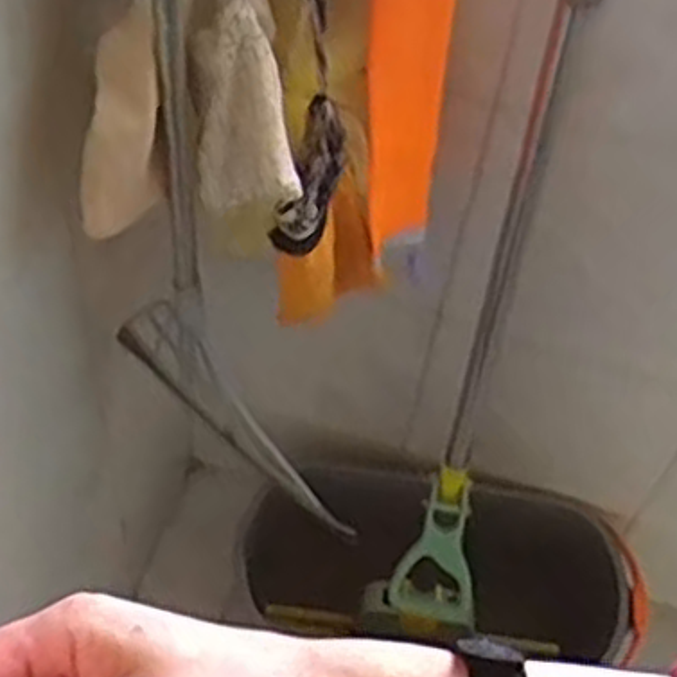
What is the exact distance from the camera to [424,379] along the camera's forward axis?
48.28 inches

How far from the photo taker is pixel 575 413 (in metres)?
1.197

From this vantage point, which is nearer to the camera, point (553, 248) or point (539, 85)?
point (539, 85)

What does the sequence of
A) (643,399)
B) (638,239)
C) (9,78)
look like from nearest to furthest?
(9,78) < (638,239) < (643,399)

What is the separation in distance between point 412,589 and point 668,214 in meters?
0.520

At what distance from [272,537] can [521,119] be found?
2.070ft

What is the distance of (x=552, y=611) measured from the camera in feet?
4.417

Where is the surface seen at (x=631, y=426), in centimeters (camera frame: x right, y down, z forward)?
(31.4, 9.4, 119.0)

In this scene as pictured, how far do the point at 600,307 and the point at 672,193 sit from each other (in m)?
0.175

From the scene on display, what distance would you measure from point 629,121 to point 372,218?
215 millimetres

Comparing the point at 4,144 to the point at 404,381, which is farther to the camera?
the point at 404,381

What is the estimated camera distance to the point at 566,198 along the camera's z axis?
96.6 centimetres

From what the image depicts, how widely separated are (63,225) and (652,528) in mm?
843

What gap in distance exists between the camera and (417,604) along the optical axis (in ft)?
3.959

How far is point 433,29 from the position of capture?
780mm

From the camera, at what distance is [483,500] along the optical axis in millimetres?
1327

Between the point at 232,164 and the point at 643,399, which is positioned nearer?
the point at 232,164

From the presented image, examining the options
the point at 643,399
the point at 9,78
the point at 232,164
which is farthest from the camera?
the point at 643,399

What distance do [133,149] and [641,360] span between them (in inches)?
23.82

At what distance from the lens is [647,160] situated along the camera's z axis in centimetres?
89.2

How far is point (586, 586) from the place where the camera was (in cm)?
130.2

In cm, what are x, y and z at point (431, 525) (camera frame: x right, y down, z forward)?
(9.6, 19.2, 113.0)

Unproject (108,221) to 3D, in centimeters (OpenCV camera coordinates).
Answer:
(-15.4, -7.8, 72.9)
